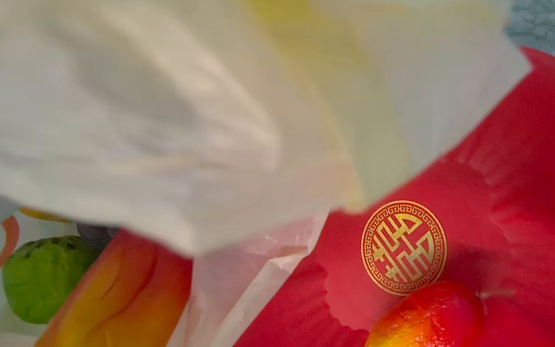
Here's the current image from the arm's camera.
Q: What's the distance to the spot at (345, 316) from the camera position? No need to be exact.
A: It's about 24 cm away.
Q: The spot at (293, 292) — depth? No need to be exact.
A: It's 25 cm away.
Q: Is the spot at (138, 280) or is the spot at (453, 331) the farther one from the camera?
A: The spot at (138, 280) is more distant.
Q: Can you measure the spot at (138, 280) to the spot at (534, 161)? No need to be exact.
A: About 22 cm.
